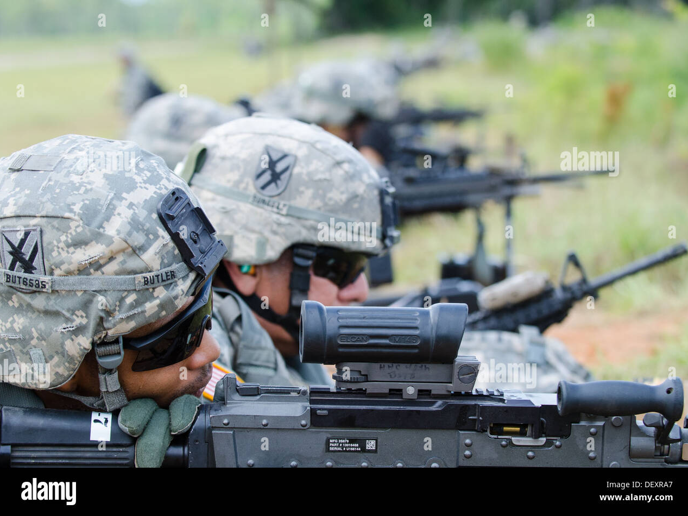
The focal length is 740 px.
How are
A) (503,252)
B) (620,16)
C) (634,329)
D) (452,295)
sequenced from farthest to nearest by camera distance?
1. (620,16)
2. (503,252)
3. (634,329)
4. (452,295)

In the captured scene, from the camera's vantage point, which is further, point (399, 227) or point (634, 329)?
point (399, 227)

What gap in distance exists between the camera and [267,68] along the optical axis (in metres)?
33.8

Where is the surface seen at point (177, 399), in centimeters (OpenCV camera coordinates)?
(-48, 41, 215)

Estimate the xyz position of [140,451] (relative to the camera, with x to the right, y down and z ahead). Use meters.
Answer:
(-0.56, 0.53, 2.04)

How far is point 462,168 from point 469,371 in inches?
263

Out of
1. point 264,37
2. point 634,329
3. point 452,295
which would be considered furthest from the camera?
point 264,37

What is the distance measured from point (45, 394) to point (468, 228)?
8394 millimetres

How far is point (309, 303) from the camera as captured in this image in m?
2.07

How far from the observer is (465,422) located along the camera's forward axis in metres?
2.13

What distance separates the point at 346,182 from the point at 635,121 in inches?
418

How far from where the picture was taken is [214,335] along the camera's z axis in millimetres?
2861

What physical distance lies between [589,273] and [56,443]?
6916 millimetres

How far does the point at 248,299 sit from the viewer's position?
10.4 feet

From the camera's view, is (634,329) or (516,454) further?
(634,329)

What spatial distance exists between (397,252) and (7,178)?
7.87 metres

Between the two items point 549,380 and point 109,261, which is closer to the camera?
point 109,261

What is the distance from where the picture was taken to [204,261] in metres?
2.10

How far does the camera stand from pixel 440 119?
14.3m

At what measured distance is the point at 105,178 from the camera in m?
2.02

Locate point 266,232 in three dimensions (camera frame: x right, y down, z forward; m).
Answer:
(-0.32, -0.10, 3.08)

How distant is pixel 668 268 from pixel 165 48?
4053 centimetres

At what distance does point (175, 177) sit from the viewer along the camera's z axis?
2197 mm
